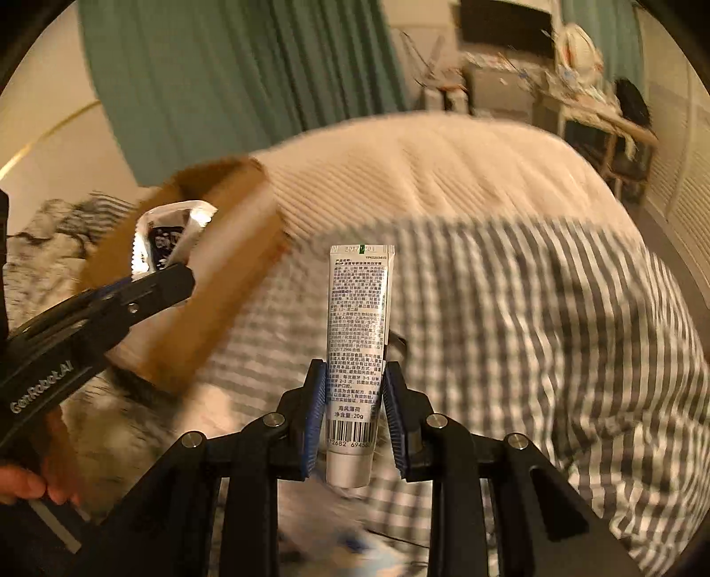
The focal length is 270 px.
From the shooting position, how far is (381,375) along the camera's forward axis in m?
0.108

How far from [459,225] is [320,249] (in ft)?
0.574

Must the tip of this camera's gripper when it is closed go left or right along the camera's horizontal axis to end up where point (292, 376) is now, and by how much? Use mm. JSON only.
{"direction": "left", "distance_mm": 61}

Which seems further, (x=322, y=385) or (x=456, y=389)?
(x=456, y=389)

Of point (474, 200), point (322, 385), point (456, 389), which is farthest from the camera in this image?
point (474, 200)

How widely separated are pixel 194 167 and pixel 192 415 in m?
0.355

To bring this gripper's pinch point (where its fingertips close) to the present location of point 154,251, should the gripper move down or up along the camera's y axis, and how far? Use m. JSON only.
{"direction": "up", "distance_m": 0.064}

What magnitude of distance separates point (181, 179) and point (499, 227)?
19.03 inches

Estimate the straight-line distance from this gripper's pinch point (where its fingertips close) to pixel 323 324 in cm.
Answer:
15.7

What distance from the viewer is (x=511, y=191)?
1.078ft

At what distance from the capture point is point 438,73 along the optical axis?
1.448 meters

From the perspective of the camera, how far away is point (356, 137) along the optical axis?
42.4cm

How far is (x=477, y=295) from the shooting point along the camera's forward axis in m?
0.237

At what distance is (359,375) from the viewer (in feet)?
0.356

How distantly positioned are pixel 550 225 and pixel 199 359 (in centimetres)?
41.5

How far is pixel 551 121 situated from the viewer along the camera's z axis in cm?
123.5

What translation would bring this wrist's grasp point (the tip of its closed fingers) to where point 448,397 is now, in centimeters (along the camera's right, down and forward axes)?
(8.1, 5.0, 8.7)

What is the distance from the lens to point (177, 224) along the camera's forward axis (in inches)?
5.51

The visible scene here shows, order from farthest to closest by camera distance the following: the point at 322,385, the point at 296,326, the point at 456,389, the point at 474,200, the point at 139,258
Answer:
the point at 474,200 > the point at 296,326 > the point at 456,389 > the point at 139,258 > the point at 322,385

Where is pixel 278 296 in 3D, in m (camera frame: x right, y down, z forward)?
(-0.090, 0.000, 0.326)

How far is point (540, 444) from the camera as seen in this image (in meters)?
0.159

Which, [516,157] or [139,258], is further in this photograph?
[516,157]

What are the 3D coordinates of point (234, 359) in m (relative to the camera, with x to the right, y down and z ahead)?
(-0.134, 0.071, 0.282)

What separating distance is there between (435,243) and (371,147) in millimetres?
220

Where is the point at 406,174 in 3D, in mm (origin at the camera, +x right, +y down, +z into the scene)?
(78, -176, 363)

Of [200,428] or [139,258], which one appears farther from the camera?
[200,428]

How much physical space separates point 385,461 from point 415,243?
220 millimetres
